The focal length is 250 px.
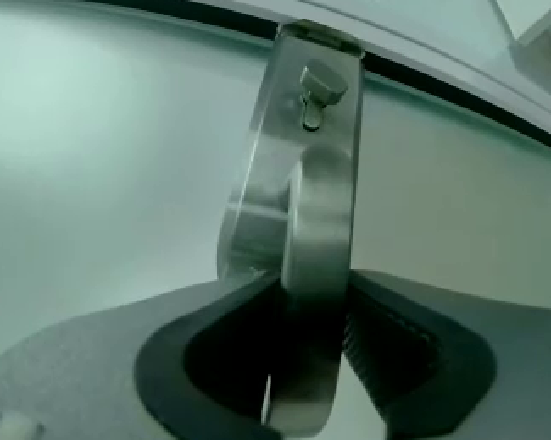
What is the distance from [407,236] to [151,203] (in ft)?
0.552

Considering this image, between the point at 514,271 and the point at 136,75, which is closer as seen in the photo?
the point at 136,75

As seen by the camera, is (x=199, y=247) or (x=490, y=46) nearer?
(x=199, y=247)

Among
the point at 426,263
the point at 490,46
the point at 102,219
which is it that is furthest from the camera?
the point at 490,46

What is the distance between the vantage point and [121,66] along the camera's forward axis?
0.144 meters

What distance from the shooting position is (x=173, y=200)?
141 millimetres

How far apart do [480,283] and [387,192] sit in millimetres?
120

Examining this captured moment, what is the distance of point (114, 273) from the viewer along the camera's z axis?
0.423 ft

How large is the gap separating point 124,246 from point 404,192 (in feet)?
0.608

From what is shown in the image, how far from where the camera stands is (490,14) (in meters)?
0.243

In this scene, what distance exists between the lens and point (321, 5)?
0.495 feet

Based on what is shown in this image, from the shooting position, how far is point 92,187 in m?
0.132

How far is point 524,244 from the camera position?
0.199 meters

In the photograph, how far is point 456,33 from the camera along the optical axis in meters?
0.211

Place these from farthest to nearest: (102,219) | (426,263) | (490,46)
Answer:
(490,46) → (426,263) → (102,219)

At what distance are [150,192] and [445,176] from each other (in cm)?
22.0

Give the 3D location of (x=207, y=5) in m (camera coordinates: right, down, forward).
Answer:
(-0.055, -0.153, 0.143)

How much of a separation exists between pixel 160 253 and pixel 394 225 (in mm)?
150

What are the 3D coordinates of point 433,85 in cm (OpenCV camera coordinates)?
(13.9, -11.2, 17.6)

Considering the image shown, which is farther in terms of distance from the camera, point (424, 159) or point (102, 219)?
point (424, 159)

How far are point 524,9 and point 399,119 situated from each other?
11.16 inches

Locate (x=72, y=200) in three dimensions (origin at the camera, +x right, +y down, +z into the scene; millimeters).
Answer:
(-115, -5, 128)

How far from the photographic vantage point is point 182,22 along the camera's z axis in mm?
155
